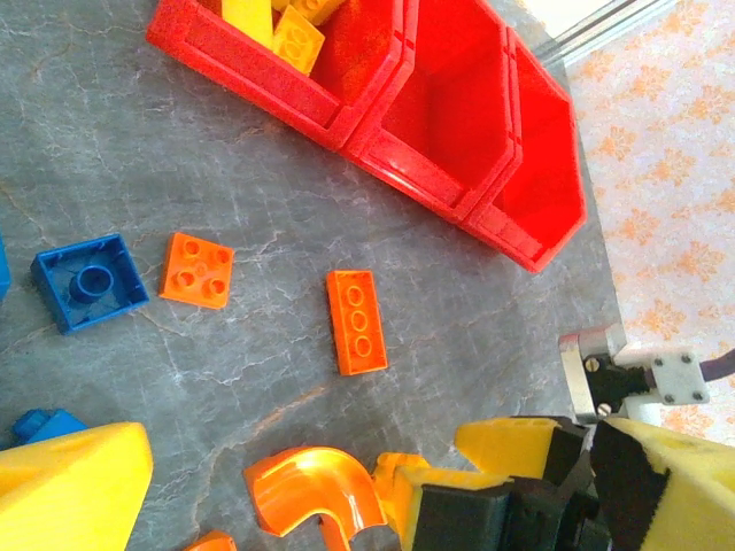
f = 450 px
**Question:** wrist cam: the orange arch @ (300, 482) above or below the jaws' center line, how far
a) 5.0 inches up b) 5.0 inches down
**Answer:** b

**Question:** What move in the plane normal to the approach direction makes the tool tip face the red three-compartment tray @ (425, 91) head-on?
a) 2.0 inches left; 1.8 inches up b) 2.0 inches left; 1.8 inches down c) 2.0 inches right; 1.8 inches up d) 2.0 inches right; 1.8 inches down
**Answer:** c

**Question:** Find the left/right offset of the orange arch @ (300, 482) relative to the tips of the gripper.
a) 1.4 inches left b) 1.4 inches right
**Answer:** a

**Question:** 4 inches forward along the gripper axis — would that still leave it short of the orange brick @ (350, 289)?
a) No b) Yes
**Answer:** b

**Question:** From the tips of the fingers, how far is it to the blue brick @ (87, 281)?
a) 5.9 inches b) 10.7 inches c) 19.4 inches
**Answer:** a

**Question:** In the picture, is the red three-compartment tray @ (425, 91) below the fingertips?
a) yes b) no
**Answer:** b

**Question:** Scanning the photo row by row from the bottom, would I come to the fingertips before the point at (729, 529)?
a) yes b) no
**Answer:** b

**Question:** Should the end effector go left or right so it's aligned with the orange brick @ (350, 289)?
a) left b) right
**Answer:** a

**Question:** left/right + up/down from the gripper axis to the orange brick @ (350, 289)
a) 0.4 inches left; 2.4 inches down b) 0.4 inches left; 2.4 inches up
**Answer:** a

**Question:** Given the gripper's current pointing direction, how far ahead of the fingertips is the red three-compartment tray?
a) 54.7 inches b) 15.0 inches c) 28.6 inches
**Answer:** b

